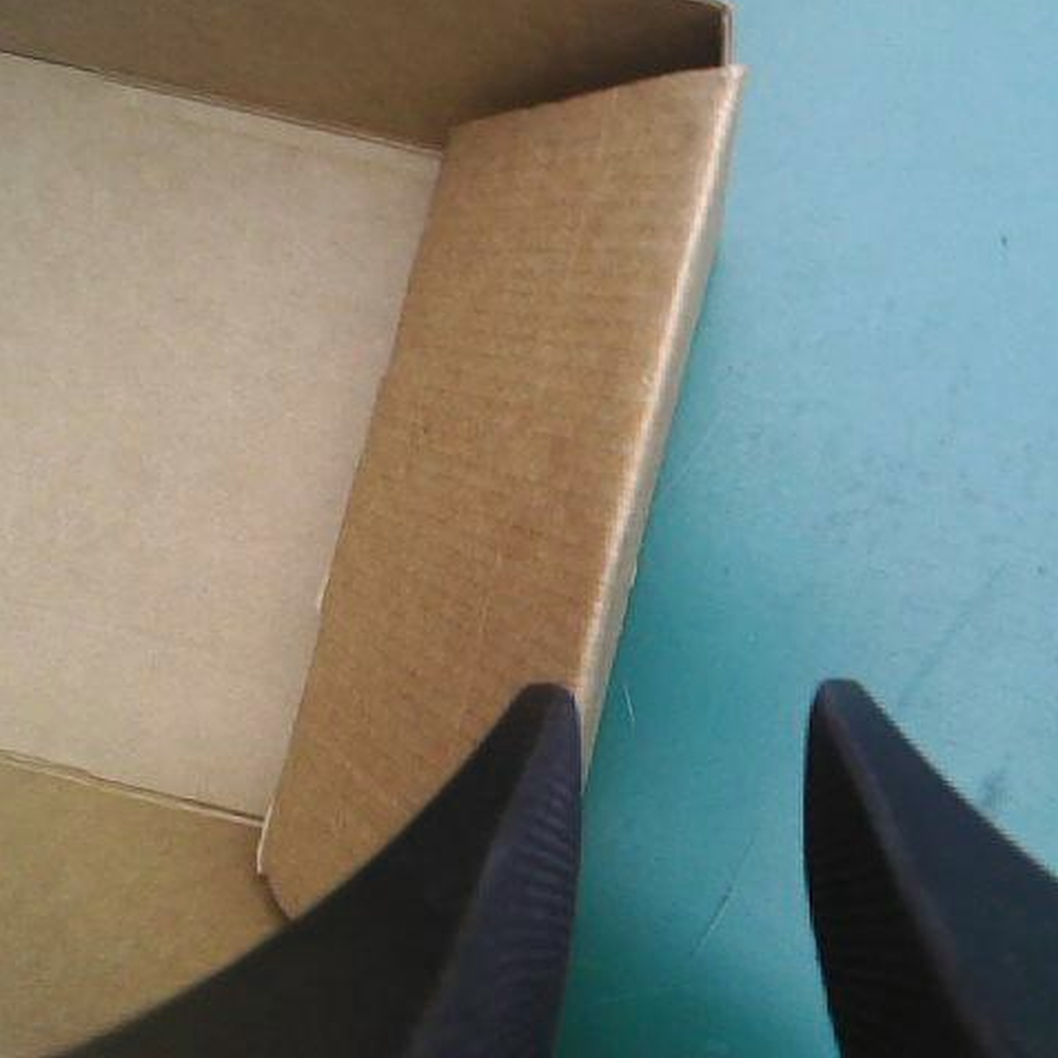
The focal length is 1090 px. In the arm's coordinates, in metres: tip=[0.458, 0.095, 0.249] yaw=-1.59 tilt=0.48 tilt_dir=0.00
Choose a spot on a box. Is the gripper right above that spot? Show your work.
Box: pixel (333, 276)
Spot straight below the gripper: (678, 666)
Offset right in the image ≈ -0.092 m
Offset up in the image ≈ 0.101 m
Image right, in the arm's axes = (cos(yaw), sin(yaw)) = (cos(-1.59), sin(-1.59)) = (-0.019, -1.000)
Image up, in the arm's axes = (-sin(yaw), cos(yaw)) = (1.000, -0.019)
Move = offset right · image right + offset up · image up = -0.092 · (-0.019, -1.000) + 0.101 · (1.000, -0.019) = (0.103, 0.090) m
Goal = tip + move = (0.458, 0.095) + (0.103, 0.090) = (0.561, 0.185) m
Distance to move = √(0.103² + 0.090²) = 0.137 m
Lined up (within 0.02 m)? 0.137 ≥ 0.02, so no
